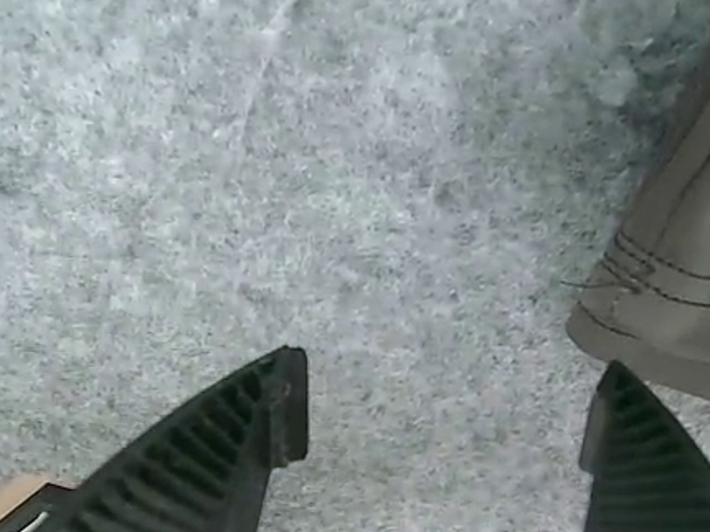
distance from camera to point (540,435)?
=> 8.2in
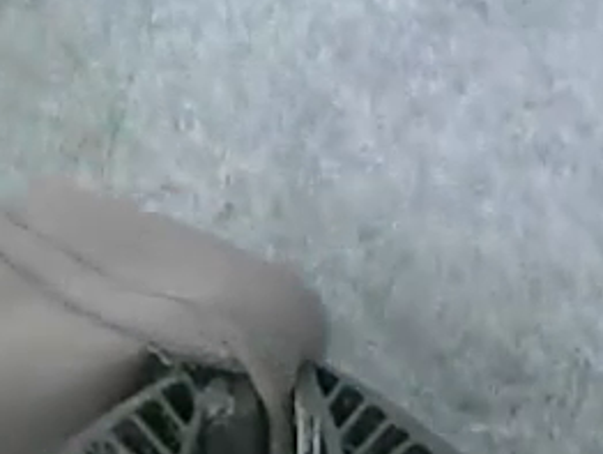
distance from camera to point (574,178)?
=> 16.8in
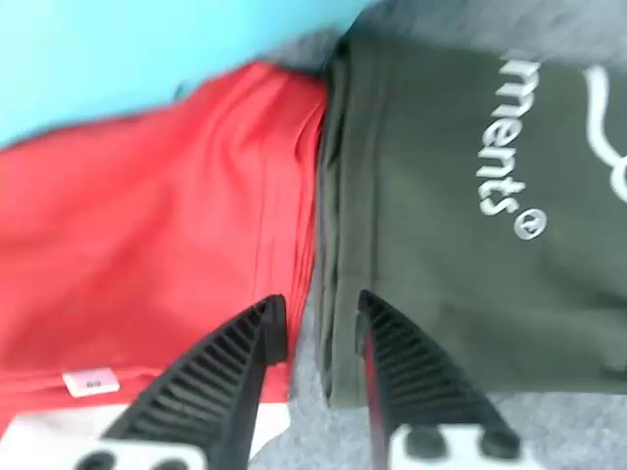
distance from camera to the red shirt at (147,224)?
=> 7.8in
